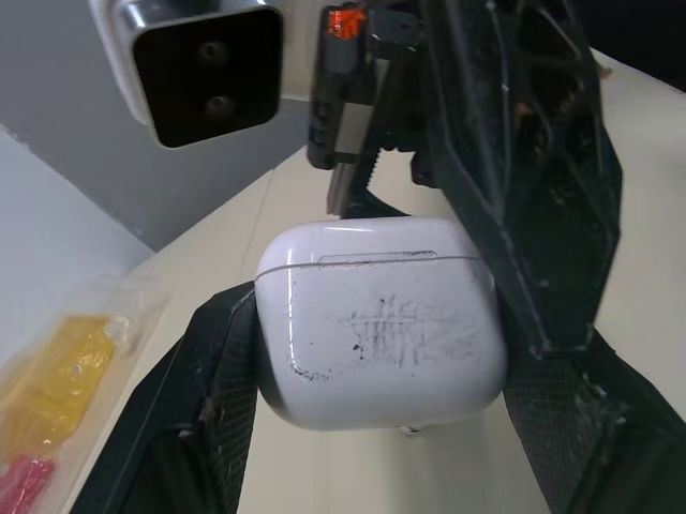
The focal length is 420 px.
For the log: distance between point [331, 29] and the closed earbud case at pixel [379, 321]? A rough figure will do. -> 7 centimetres.
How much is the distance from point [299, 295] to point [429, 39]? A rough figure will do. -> 5 centimetres.
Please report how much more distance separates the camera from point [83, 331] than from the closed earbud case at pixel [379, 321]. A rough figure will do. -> 43 centimetres.
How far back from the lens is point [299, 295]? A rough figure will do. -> 8 centimetres.
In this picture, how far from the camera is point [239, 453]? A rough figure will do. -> 7 centimetres.
